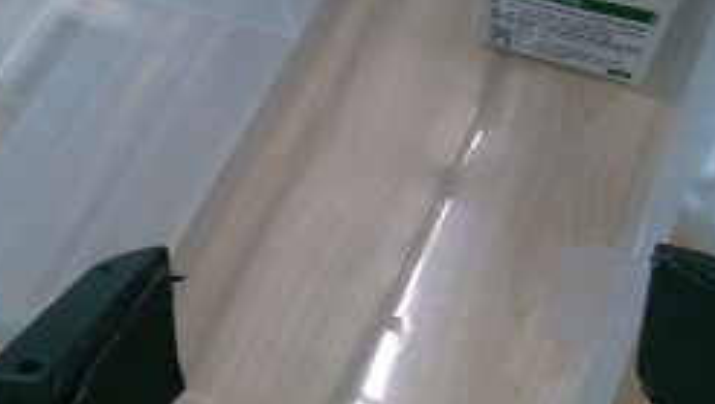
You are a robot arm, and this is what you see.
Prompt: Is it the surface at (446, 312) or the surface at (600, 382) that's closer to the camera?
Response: The surface at (600, 382).

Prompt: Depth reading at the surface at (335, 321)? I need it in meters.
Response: 0.266 metres.

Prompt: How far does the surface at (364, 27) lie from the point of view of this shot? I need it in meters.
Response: 0.331 metres.

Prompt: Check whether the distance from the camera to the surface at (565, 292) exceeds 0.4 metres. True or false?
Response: False.

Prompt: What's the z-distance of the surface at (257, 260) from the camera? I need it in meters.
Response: 0.284 metres.

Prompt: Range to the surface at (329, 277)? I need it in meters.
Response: 0.274 metres.

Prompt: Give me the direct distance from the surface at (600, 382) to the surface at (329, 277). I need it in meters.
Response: 0.136 metres.

